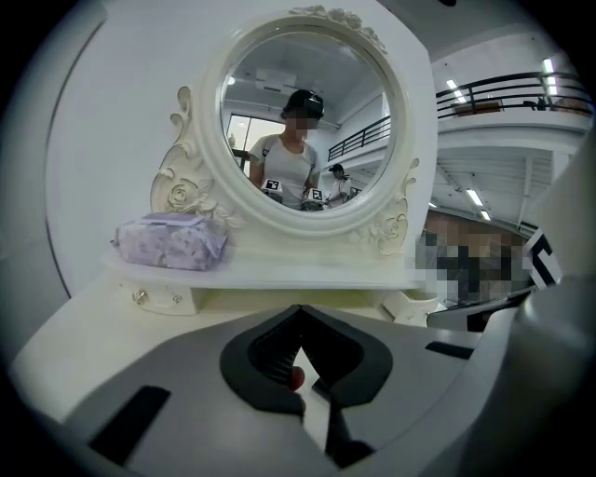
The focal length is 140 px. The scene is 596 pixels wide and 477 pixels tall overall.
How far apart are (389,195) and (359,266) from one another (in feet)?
0.645

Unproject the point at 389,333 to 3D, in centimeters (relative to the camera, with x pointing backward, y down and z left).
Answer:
(-6.1, 5.3, -4.9)

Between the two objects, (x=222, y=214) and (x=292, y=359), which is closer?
(x=292, y=359)

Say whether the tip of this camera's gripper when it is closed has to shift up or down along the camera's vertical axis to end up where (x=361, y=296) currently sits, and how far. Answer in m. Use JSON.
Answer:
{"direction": "down", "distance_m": 0.106}

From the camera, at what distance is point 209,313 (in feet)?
0.667

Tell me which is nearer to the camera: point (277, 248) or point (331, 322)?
point (331, 322)

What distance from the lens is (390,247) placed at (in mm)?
375

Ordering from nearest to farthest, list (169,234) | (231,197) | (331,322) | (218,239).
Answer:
(331,322)
(169,234)
(218,239)
(231,197)

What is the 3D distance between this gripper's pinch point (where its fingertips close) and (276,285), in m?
0.099

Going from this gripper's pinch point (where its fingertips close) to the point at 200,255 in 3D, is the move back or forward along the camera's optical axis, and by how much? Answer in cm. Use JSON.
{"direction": "forward", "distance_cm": 5.4}

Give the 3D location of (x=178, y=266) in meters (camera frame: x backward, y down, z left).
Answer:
(-0.158, 0.041, 0.169)

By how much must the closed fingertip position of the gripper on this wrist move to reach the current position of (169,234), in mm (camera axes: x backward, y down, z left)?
(-33, -57, 177)

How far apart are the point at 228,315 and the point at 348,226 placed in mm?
304

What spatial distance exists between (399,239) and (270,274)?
1.263ft

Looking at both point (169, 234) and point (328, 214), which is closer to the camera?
point (169, 234)

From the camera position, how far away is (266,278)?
0.202 metres

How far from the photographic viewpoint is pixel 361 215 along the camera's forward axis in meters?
0.311

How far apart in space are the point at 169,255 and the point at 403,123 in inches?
23.14

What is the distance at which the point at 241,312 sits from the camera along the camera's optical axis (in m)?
0.228

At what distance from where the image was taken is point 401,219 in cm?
35.8

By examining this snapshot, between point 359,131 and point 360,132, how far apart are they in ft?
0.161

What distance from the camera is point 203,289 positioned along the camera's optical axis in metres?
0.221

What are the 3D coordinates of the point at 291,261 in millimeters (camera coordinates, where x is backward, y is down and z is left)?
(-281, 49, 16)

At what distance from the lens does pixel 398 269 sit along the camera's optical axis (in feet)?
1.118

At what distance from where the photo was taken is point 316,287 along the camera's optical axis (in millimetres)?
217

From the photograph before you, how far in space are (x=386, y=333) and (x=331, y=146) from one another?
19.728ft

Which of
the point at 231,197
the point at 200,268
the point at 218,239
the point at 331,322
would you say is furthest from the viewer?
the point at 231,197
